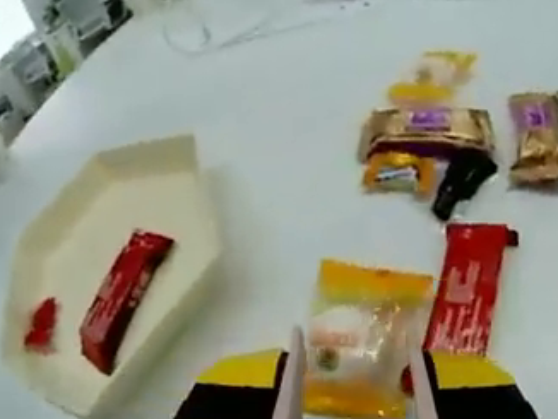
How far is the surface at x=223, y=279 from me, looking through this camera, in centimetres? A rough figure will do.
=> 20 cm.
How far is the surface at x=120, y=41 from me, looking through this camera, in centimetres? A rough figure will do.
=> 76 cm.
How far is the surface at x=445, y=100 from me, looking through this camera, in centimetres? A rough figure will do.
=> 22 cm.
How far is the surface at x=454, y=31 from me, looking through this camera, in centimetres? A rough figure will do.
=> 30 cm.
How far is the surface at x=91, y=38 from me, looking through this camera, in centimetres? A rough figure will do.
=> 310 cm.
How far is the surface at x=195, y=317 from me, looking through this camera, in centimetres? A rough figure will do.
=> 19 cm.
